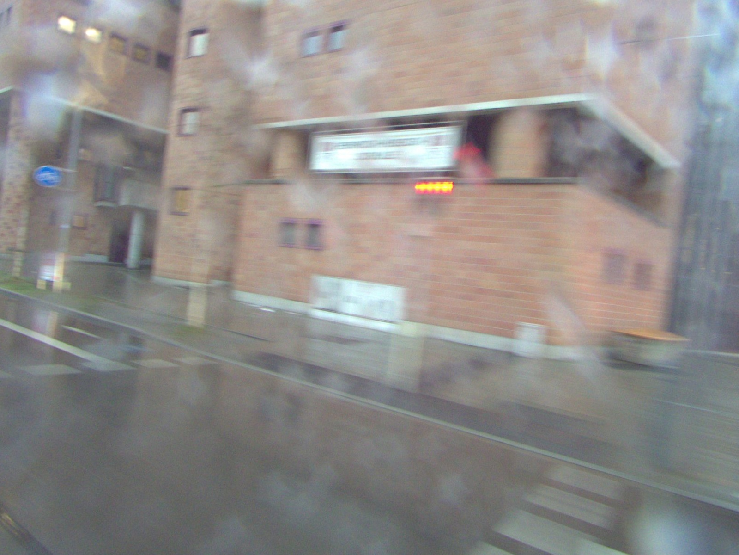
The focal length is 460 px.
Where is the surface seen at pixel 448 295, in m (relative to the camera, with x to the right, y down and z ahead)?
(2.29, 0.50, 13.04)

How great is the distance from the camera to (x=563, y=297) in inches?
447

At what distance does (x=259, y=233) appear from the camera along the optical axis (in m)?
17.3

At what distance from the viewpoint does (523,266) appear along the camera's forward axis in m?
11.9

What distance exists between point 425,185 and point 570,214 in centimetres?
618

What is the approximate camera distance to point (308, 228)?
16.2 metres

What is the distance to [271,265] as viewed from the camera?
17.0 meters

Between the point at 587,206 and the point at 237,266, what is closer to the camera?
the point at 587,206

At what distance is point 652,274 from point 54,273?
19309mm

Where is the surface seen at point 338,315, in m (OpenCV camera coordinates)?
(-0.98, 1.18, 14.63)

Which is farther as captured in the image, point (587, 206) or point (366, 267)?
point (366, 267)

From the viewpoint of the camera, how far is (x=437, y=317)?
13.2m

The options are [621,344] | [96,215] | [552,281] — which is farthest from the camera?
[96,215]

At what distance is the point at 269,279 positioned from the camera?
17.0 meters

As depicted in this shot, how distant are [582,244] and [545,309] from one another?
6.37ft

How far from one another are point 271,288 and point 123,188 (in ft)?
51.3

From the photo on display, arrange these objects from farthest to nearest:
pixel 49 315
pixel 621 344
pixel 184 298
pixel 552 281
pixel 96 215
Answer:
pixel 96 215 > pixel 184 298 > pixel 49 315 > pixel 621 344 > pixel 552 281

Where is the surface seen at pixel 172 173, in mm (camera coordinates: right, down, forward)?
(-8669, -4417, 20561)

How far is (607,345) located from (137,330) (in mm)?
12452

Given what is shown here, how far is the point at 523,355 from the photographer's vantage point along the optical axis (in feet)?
37.7

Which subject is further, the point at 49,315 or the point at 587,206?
the point at 49,315

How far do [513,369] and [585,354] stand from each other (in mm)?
3998

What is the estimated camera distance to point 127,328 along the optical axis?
983cm
